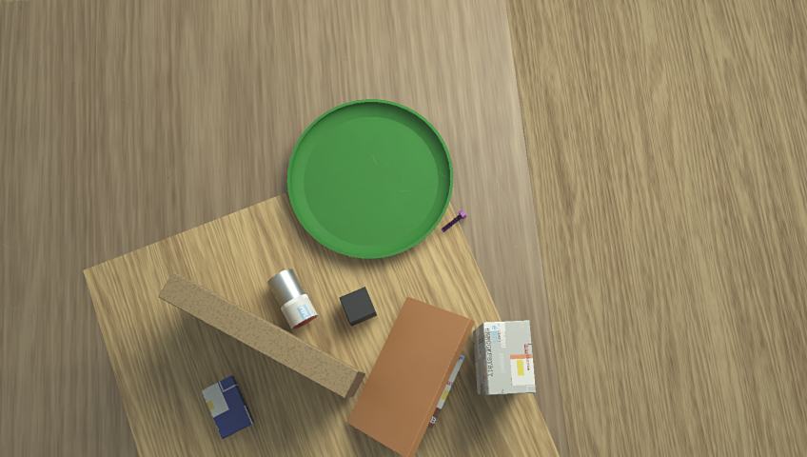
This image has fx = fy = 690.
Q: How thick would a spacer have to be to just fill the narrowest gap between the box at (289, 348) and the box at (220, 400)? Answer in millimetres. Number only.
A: 43
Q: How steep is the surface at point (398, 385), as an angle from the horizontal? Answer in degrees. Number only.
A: 40
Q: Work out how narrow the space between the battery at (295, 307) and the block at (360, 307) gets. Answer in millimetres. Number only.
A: 30
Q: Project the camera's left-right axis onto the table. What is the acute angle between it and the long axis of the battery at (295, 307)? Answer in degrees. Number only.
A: 60
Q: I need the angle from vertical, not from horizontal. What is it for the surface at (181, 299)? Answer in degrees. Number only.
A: 90
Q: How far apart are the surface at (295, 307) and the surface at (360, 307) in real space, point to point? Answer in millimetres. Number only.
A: 72
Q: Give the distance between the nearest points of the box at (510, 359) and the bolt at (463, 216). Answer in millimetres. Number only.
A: 119
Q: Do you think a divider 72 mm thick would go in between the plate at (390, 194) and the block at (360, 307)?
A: No.
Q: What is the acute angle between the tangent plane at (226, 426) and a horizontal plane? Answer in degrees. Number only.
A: 0
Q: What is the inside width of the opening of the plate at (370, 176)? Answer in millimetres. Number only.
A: 189
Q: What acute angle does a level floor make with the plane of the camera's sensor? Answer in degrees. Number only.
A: 13
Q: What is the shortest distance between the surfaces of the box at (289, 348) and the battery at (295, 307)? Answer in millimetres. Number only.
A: 5
